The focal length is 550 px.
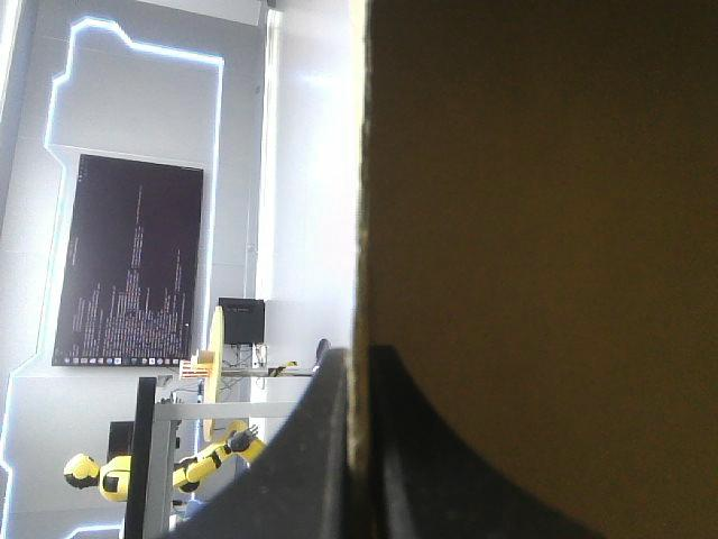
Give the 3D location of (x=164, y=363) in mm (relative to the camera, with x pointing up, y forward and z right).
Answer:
(-971, 4458, -1519)

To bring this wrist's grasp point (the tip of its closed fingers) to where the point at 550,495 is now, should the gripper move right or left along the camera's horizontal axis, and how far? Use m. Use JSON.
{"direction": "right", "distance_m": 0.048}

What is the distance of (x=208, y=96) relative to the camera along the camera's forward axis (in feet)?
16.650

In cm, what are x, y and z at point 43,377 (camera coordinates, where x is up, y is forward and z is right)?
(-98.9, 407.5, -226.2)

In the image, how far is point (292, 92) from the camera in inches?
181.27

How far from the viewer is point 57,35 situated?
4.752 metres

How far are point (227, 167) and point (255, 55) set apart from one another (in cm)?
117.0

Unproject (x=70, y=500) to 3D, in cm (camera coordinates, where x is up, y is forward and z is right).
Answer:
(-183.9, 398.7, -202.2)

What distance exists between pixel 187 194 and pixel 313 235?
159.6cm

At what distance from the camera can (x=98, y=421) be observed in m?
4.150

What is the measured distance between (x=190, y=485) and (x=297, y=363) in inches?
43.58

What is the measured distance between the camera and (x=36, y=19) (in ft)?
15.469

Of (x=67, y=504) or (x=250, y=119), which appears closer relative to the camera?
(x=67, y=504)

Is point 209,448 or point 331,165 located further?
point 331,165

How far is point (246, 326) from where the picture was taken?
4804mm

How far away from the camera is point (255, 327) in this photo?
4.822 metres

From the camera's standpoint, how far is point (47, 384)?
4078 millimetres

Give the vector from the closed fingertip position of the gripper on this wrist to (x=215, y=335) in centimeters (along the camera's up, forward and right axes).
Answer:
(-48.6, 295.8, -76.9)

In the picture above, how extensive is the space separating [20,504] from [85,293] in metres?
1.508

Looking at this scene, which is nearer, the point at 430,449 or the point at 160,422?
the point at 430,449

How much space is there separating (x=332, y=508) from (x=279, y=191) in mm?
4830

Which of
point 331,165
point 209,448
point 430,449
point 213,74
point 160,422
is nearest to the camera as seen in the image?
point 430,449

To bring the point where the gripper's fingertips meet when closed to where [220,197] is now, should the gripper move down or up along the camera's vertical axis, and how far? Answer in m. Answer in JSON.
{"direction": "up", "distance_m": 0.428}

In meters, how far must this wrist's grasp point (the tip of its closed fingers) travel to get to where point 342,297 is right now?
2.988

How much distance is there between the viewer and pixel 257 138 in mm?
5142

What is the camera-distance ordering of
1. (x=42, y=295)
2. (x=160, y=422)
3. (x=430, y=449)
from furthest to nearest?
(x=42, y=295) > (x=160, y=422) > (x=430, y=449)

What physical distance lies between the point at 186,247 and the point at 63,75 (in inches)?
69.16
